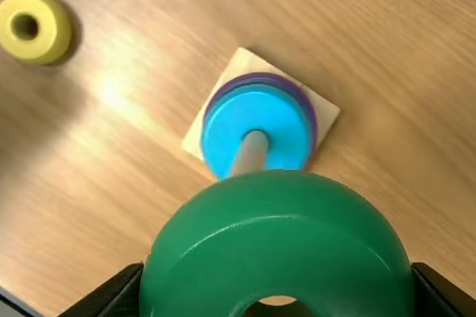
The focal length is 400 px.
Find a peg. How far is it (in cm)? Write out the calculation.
Pixel: (251, 151)
Endpoints: (239, 152), (266, 157)
Apparent span = sqrt((266 - 239)^2 + (157 - 152)^2) = 27 px
Physical span ≈ 1.3 cm
Depth = focal length * physical span / apparent span = 400 * 1.3 / 27 = 19.3 cm
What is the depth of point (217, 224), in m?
0.07
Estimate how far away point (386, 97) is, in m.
0.30
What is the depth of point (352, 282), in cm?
7.7
